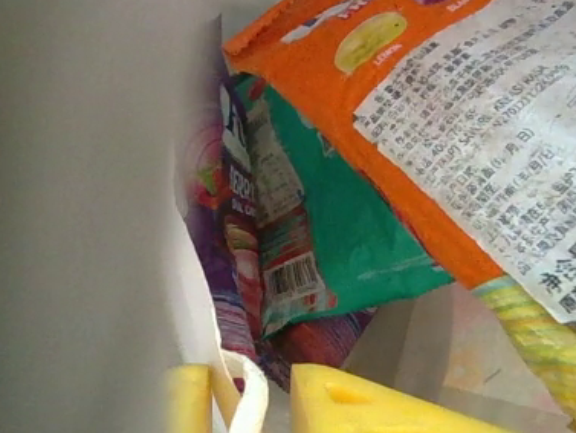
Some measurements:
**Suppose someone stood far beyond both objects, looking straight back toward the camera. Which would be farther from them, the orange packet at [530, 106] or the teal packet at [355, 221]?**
the orange packet

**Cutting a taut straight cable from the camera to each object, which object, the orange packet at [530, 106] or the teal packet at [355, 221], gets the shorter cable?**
the orange packet

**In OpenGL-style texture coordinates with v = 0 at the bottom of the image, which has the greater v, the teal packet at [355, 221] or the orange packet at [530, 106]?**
the orange packet

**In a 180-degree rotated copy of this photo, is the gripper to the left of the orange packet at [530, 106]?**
no

